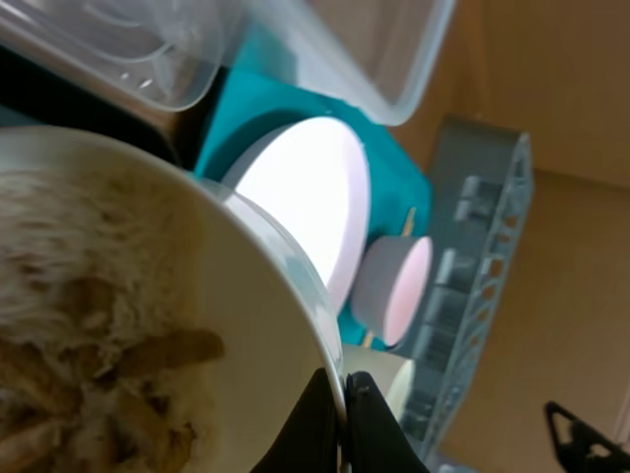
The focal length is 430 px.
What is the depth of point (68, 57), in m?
0.144
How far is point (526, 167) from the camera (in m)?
0.715
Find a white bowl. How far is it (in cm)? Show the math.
Pixel: (391, 276)
Opposite edges: (374, 333), (406, 237)
Size in pixels = √((406 - 374)² + (333 - 237)²) = 101 px
Actual size ≈ 10.0 cm
Depth = focal length · actual size / size in pixels = 430 · 10.0 / 101 = 42.6 cm
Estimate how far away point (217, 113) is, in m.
0.203
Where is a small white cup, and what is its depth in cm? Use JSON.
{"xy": [389, 367], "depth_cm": 35.5}
